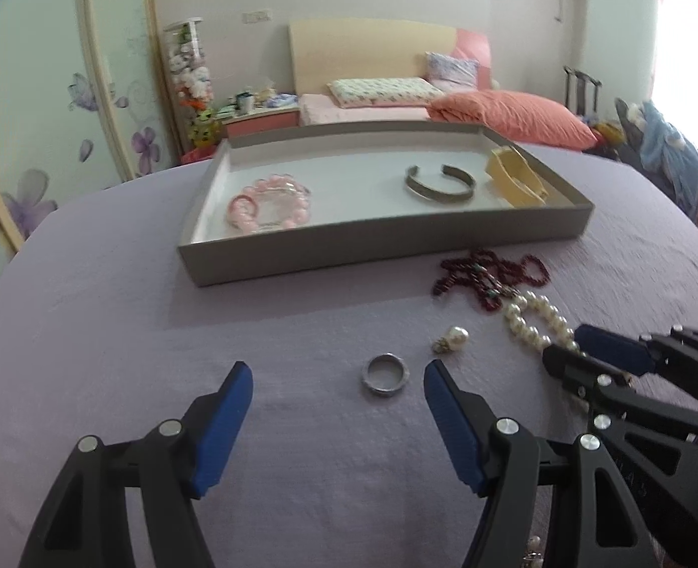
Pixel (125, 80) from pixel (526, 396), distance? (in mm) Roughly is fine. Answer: About 1801 mm, straight-line.
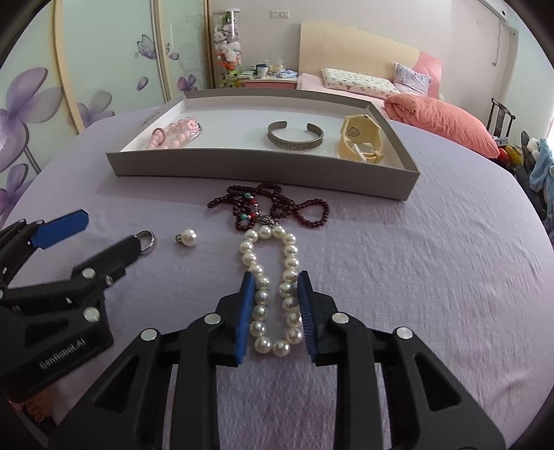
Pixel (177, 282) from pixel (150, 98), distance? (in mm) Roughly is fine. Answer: About 1413 mm, straight-line.
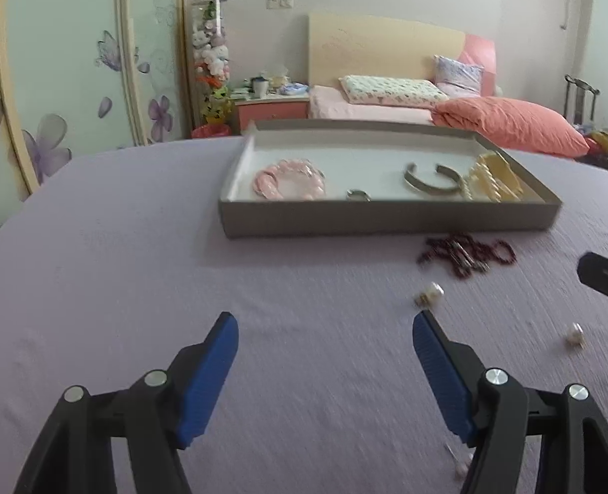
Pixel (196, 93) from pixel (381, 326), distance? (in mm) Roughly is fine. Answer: About 2154 mm, straight-line.
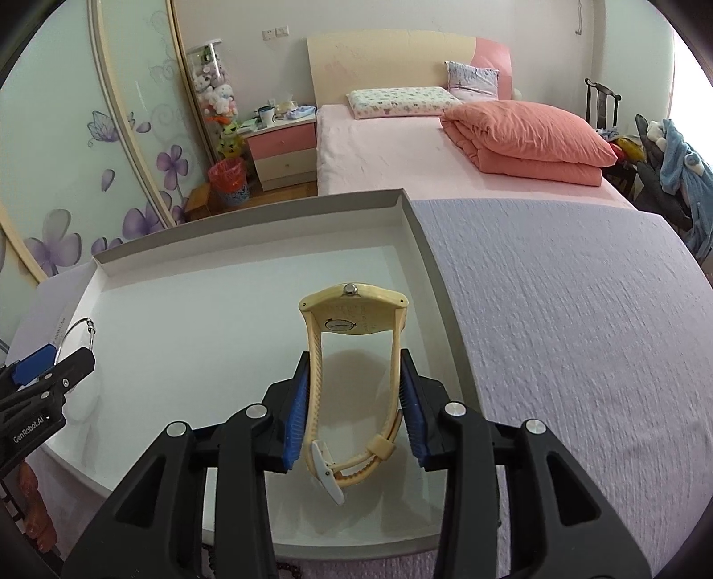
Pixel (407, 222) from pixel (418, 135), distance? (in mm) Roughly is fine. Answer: About 1153 mm, straight-line.
